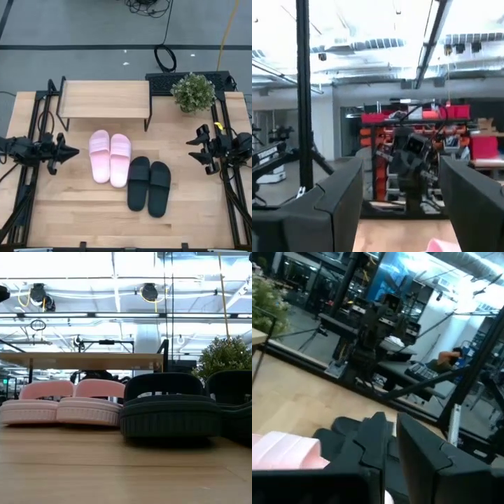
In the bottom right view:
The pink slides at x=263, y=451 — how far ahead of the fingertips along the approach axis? Around 4.8in forward.
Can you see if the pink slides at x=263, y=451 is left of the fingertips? yes
